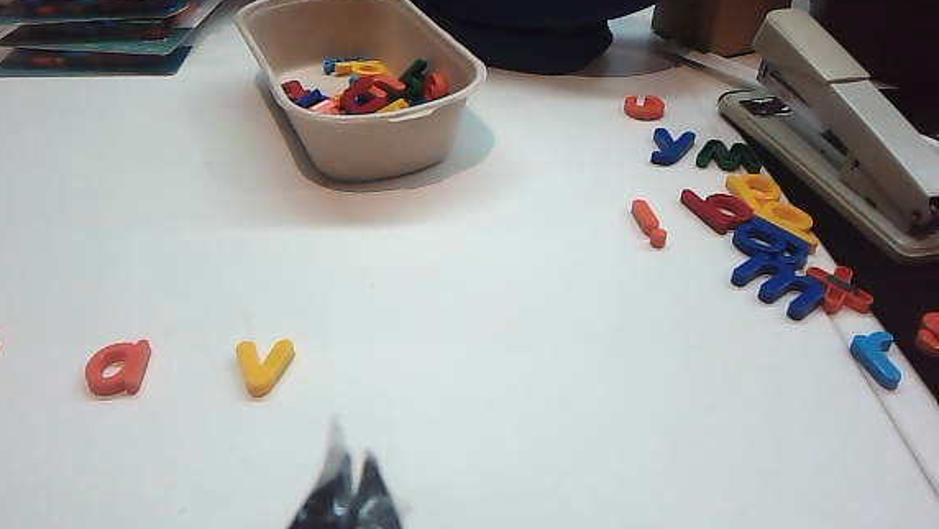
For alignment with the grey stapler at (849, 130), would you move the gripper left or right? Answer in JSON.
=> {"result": "right"}
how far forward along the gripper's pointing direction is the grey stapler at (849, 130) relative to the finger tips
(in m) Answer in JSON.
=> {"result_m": 0.272}
